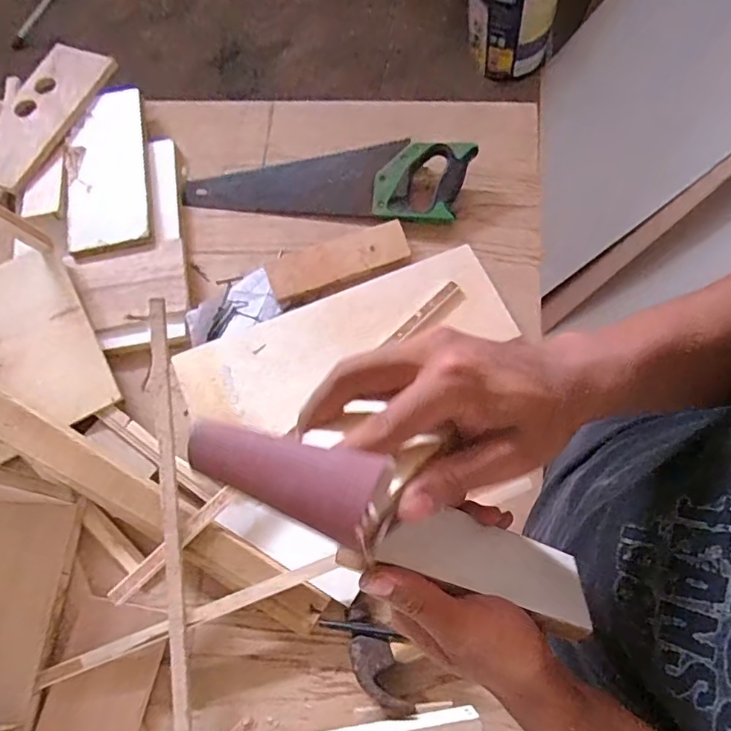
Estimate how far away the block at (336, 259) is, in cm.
77.5
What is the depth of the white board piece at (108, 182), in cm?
81.4
